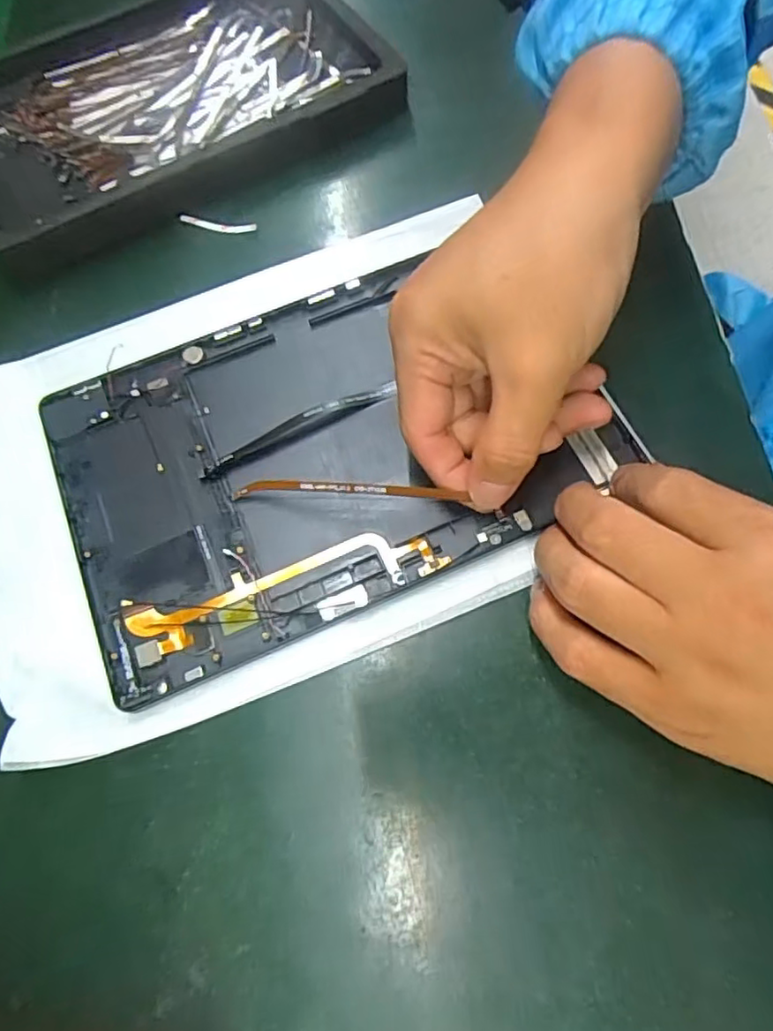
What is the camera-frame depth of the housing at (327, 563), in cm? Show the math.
Edges: (95, 636), (624, 416)
Real span across the line of sight: about 25.7 cm
Apparent span = sqrt((624 - 95)^2 + (636 - 416)^2) = 573 px
Focal length: about 620 px
Depth = focal length * real span / apparent span = 620 * 25.7 / 573 = 27.8 cm
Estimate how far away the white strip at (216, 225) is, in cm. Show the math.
Edges: (179, 221), (256, 231)
Real span across the line of sight: about 4.2 cm
Apparent span = sqrt((256 - 179)^2 + (231 - 221)^2) = 78 px
Depth = focal length * real span / apparent span = 620 * 4.2 / 78 = 33.4 cm
